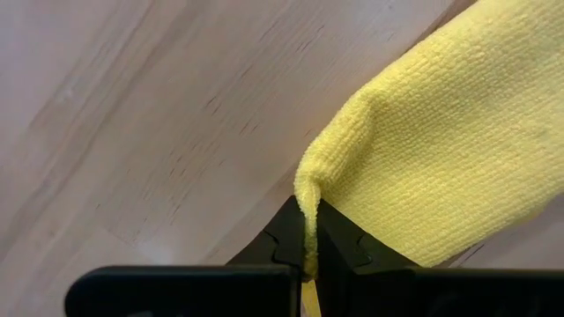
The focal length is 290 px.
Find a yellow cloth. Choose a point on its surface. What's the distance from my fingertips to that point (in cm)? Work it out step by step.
Where the fingertips would meet: pixel (310, 211), depth ≈ 11.0 cm
Yellow cloth: pixel (434, 159), depth ≈ 10.9 cm
Forward = object depth − fingertip depth = 10.9 − 11.0 = -0.1 cm
Right of the fingertips ≈ 4.8 cm
Down from the fingertips ≈ -2.0 cm
Total distance = √(forward² + right² + down²) = √((-0.1)² + 4.8² + (-2.0)²) = 5.2 cm
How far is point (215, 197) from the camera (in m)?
0.13
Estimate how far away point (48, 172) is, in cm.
12.3
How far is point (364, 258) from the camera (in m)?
0.06
